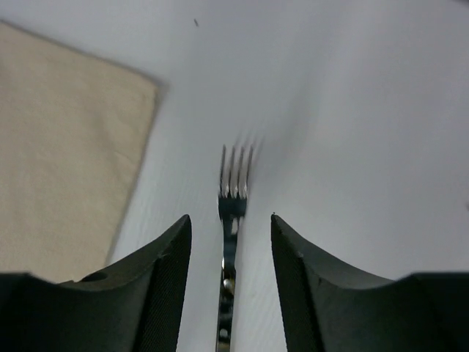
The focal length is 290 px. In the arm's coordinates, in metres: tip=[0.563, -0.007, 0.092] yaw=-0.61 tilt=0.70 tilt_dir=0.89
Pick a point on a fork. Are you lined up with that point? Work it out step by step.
Fork: pixel (235, 175)
Where the gripper would land, going straight down: (223, 185)
Gap right in the picture ≈ 0.009 m
Gap up in the picture ≈ 0.008 m
Picture right, in the arm's axes = (cos(yaw), sin(yaw)) = (cos(-0.61), sin(-0.61)) = (0.820, -0.573)
Picture up, in the arm's axes = (-sin(yaw), cos(yaw)) = (0.573, 0.820)
Move = gap right * picture right + gap up * picture up = 0.009 * (0.820, -0.573) + 0.008 * (0.573, 0.820) = (0.012, 0.001) m
Target = tip + move = (0.563, -0.007) + (0.012, 0.001) = (0.575, -0.006) m
Length of the move = sqrt(0.012^2 + 0.001^2) = 0.012 m
Lined up (within 0.02 m)? 0.012 < 0.02, so yes
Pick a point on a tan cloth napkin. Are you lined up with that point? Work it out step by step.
Tan cloth napkin: pixel (77, 113)
Where the gripper would land, going straight down: (223, 185)
Gap right in the picture ≈ -0.110 m
Gap up in the picture ≈ 0.058 m
Picture right, in the arm's axes = (cos(yaw), sin(yaw)) = (cos(-0.61), sin(-0.61)) = (0.820, -0.573)
Picture up, in the arm's axes = (-sin(yaw), cos(yaw)) = (0.573, 0.820)
Move = gap right * picture right + gap up * picture up = -0.110 * (0.820, -0.573) + 0.058 * (0.573, 0.820) = (-0.057, 0.111) m
Target = tip + move = (0.563, -0.007) + (-0.057, 0.111) = (0.506, 0.104) m
Length of the move = sqrt((-0.057)^2 + 0.111^2) = 0.125 m
Lined up (within 0.02 m)? 0.125 >= 0.02, so no
